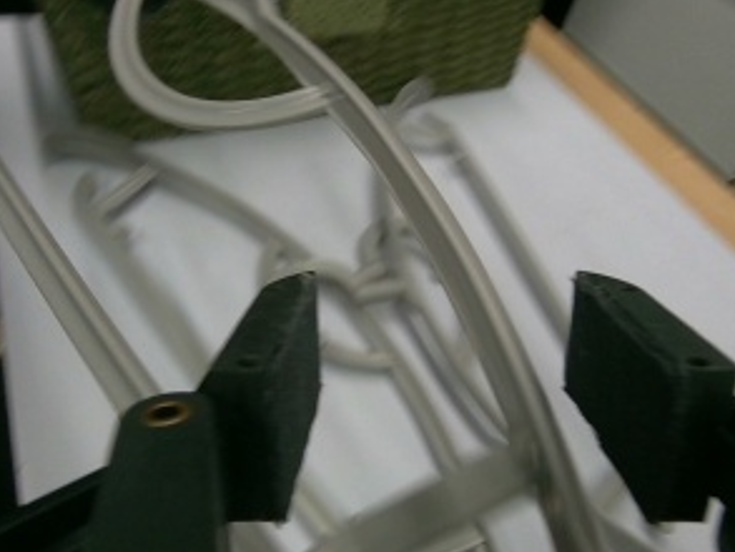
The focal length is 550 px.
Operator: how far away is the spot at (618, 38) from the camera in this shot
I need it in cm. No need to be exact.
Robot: 151 centimeters.
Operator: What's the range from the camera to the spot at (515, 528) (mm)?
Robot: 270 millimeters.
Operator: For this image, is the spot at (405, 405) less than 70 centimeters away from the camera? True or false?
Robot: true
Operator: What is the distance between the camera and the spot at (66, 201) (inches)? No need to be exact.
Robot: It's about 14 inches away.
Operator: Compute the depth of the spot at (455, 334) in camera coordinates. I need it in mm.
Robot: About 338 millimeters from the camera.
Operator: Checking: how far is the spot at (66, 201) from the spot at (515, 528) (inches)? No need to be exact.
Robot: About 13 inches apart.
